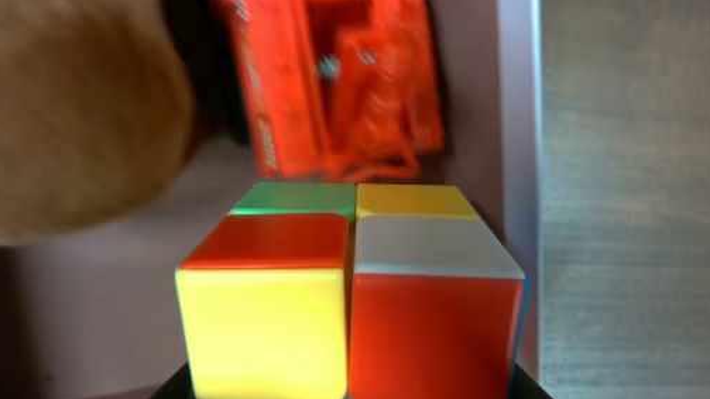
whats closer to the camera the surface at (64, 157) or the surface at (195, 199) surface at (64, 157)
I want to know how far the surface at (79, 219) is from the camera. Give it in centimeters. 10.5
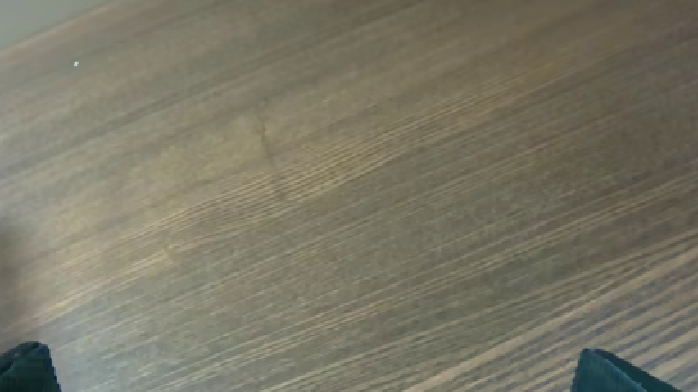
whats closer to the camera the surface at (525, 274) or the surface at (556, 72) surface at (525, 274)
I want to know how far the surface at (94, 299) is from the camera. Give it in centimeters. 29.2
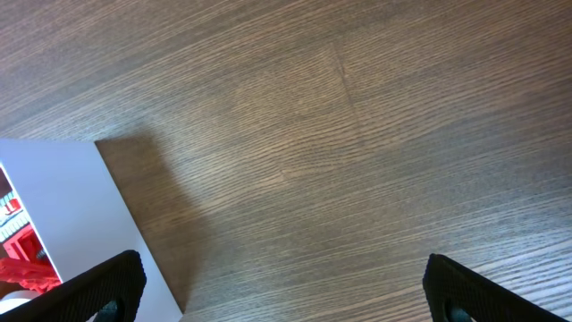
I want to know how far the surface at (114, 285) is from the camera. Give it in centimeters. 7.9
